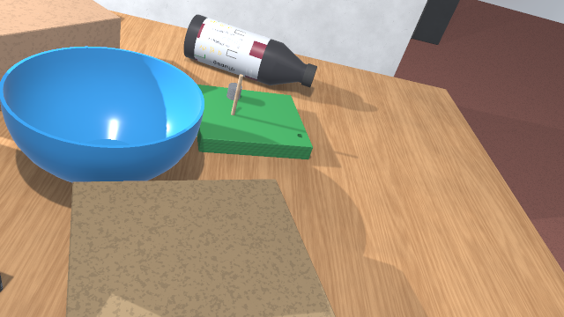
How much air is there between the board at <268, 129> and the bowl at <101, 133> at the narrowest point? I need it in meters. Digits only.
0.025

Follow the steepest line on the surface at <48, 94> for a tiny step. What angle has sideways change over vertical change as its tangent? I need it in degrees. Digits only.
25

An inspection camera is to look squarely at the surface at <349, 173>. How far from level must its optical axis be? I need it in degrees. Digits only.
90

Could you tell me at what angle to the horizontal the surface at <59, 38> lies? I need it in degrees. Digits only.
90

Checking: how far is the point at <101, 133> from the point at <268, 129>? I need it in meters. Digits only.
0.171

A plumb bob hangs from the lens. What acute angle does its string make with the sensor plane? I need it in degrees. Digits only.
35

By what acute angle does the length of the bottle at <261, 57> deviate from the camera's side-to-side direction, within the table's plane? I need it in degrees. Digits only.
13

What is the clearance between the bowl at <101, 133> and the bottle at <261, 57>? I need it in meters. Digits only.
0.152

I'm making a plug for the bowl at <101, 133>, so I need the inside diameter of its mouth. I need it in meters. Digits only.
0.152

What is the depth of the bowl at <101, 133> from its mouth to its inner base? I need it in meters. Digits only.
0.074

